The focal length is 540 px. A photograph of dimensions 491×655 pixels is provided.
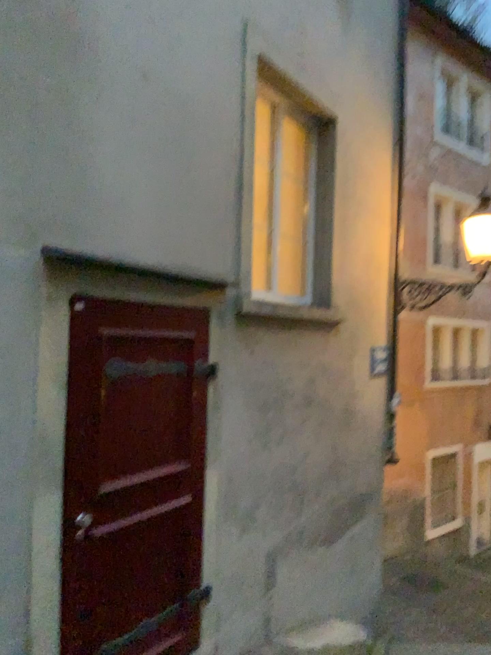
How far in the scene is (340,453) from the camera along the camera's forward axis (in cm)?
459

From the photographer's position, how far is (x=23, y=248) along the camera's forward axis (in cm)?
221

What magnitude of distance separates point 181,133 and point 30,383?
5.35ft

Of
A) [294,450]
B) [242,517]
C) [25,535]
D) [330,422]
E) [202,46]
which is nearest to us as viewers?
[25,535]

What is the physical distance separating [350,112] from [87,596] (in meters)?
4.01

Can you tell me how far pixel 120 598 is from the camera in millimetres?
2662

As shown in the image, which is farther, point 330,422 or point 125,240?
point 330,422

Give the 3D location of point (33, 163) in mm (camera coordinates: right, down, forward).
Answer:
(-866, -642, 2232)

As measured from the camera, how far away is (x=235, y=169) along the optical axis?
11.1 feet

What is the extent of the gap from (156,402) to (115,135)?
1353mm

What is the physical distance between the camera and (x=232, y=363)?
3.55 meters

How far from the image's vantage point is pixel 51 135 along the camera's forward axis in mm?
2307

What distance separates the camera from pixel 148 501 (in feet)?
8.89

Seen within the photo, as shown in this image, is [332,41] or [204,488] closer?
[204,488]

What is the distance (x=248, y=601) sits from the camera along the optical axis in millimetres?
3494

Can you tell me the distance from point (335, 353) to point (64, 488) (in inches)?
106

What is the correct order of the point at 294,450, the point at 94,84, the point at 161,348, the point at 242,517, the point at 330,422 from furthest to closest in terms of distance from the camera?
the point at 330,422, the point at 294,450, the point at 242,517, the point at 161,348, the point at 94,84

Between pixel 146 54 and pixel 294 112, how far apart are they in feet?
6.61

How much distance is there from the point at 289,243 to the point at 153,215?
6.53ft

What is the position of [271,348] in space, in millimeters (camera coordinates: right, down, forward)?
(190, 198, 3895)

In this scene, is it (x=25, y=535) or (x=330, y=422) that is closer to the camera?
(x=25, y=535)

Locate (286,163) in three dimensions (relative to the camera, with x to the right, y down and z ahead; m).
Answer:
(0.35, -1.30, 4.53)

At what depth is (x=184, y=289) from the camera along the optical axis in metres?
3.00
